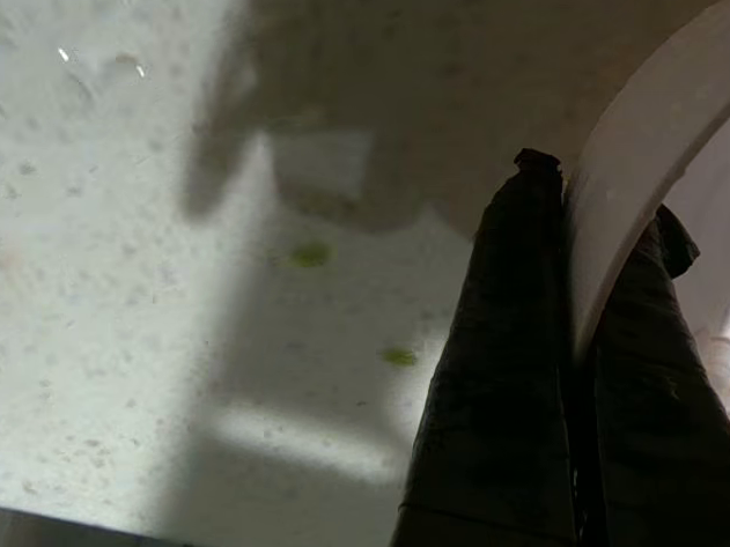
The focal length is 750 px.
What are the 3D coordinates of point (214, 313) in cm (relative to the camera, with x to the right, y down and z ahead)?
(-3.7, 1.0, 20.1)

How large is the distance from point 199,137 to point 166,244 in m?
0.029

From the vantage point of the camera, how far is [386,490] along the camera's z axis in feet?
0.768

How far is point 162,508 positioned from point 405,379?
0.082m

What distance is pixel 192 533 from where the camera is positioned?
238 millimetres

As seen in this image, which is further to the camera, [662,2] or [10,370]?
[10,370]

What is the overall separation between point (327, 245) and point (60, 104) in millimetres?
65

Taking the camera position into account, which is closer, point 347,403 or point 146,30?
point 146,30

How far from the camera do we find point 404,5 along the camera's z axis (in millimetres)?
162

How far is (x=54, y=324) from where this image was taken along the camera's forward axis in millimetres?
202

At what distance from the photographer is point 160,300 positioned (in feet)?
0.652

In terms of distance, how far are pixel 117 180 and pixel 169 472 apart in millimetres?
89

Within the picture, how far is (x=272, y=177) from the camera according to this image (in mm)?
182

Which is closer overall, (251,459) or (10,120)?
(10,120)

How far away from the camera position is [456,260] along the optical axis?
19.3 centimetres

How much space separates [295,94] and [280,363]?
0.074 metres

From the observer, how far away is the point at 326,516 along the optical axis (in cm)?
23.8

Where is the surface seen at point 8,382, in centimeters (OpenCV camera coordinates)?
(-8.9, 2.7, 21.1)

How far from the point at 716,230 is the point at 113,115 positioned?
0.133 meters

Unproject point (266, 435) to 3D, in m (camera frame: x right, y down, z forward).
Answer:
(-0.026, 0.045, 0.222)

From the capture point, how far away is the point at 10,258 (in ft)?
0.633
